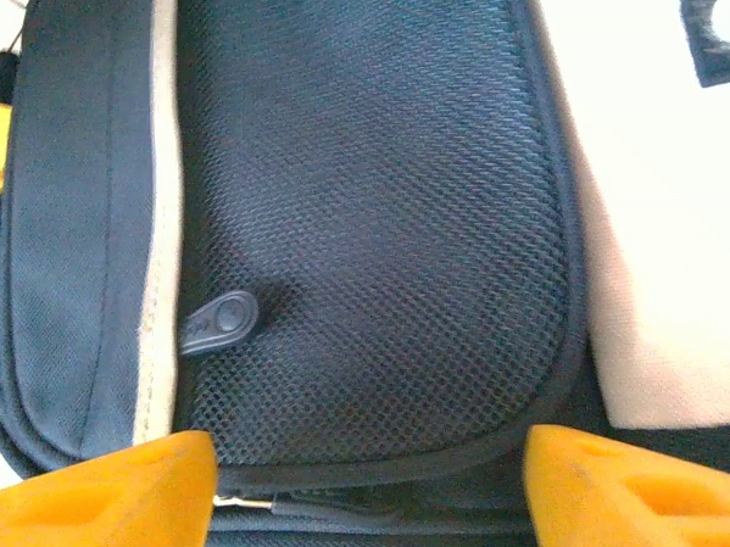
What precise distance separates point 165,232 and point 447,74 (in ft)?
0.263

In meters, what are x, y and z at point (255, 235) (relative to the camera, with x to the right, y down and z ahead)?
(-0.027, -0.009, 0.118)

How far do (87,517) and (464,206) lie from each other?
8.8 centimetres

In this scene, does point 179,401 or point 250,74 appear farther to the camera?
point 250,74

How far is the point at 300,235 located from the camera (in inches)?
4.51

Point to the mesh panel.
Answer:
[371,199]

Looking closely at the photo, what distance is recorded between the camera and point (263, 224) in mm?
118

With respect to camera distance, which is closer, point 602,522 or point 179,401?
point 602,522

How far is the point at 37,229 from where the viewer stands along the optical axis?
141mm

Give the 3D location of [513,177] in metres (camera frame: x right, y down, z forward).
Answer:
(0.032, -0.020, 0.103)

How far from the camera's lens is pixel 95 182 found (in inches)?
5.41

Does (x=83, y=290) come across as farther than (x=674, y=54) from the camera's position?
Yes

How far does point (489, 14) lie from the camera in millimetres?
114

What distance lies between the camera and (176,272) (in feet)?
0.390

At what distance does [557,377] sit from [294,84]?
0.321 feet

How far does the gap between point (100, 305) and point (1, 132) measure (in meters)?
0.110

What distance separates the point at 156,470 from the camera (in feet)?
0.239

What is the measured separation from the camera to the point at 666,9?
0.105 m
